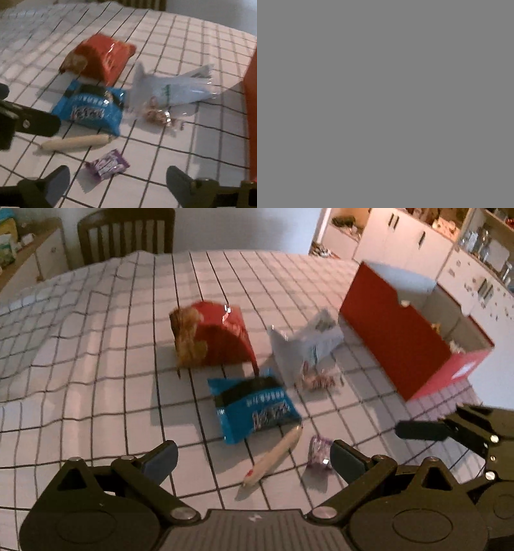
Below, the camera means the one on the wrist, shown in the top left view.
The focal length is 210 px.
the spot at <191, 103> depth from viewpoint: 0.289 meters.
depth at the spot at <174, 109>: 0.279 meters.
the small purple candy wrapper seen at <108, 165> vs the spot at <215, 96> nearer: The small purple candy wrapper seen at <108, 165>.
